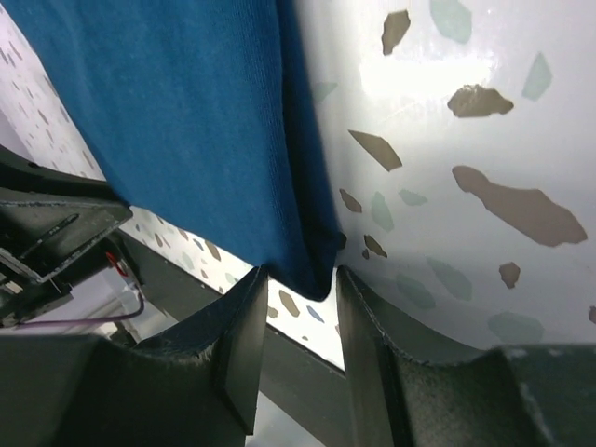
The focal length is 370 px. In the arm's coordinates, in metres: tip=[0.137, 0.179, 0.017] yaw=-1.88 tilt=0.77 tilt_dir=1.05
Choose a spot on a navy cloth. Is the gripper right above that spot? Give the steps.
Navy cloth: pixel (184, 93)
Going straight down, the gripper lands at: (302, 273)
Offset right in the picture ≈ -0.060 m
Offset up in the picture ≈ 0.059 m
Picture right, in the arm's axes = (cos(yaw), sin(yaw)) = (cos(-1.88), sin(-1.88)) = (-0.304, -0.953)
Picture up, in the arm's axes = (-sin(yaw), cos(yaw)) = (0.953, -0.304)
Move = offset right × picture right + offset up × picture up = -0.060 × (-0.304, -0.953) + 0.059 × (0.953, -0.304) = (0.074, 0.039) m
Target = tip + move = (0.137, 0.179) + (0.074, 0.039) = (0.211, 0.218) m
Distance to move = √(0.074² + 0.039²) = 0.084 m
Lined up (within 0.02 m)? 0.084 ≥ 0.02, so no
